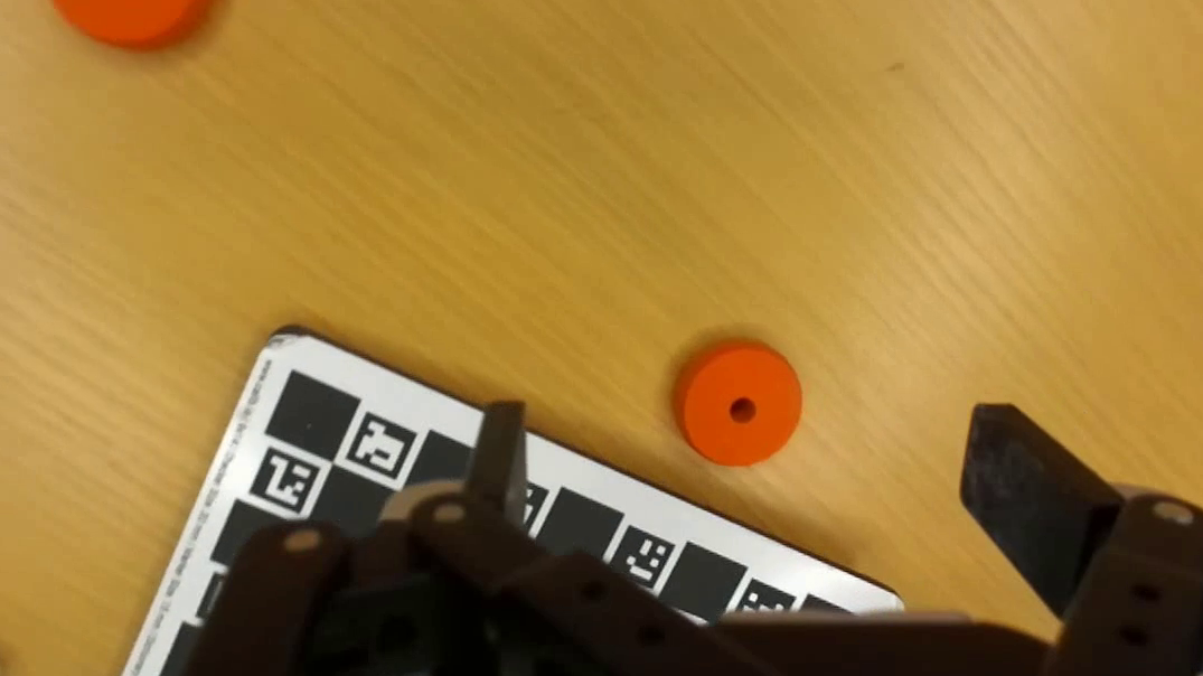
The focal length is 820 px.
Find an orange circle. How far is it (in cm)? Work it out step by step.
Position in the image: (740, 437)
Edge pixels: (670, 402), (802, 402)
Apparent size = 802 - 670 = 132 px
Actual size ≈ 3.8 cm
Depth = focal length · actual size / apparent size = 820 · 3.8 / 132 = 23.6 cm
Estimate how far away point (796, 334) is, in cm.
23.9
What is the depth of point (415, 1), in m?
0.209
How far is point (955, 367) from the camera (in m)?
0.248
